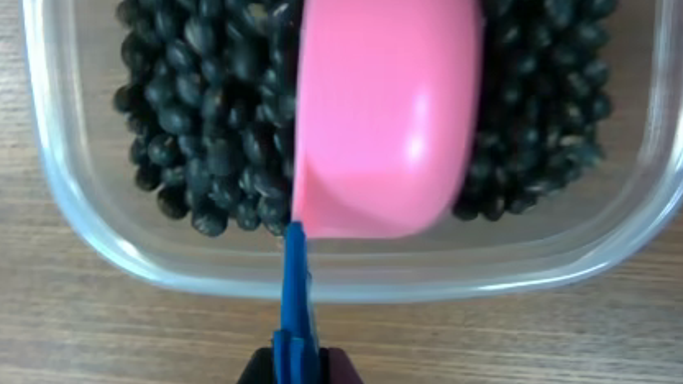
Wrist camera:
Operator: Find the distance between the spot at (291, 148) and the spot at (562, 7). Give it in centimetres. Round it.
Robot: 8 cm
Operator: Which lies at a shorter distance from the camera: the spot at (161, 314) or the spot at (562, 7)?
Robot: the spot at (562, 7)
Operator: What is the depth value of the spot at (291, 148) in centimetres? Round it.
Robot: 14 cm
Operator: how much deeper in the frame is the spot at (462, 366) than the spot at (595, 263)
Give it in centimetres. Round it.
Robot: 8 cm
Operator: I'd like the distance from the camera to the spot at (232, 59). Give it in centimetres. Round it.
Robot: 14 cm
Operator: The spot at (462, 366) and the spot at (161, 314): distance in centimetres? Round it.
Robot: 12 cm
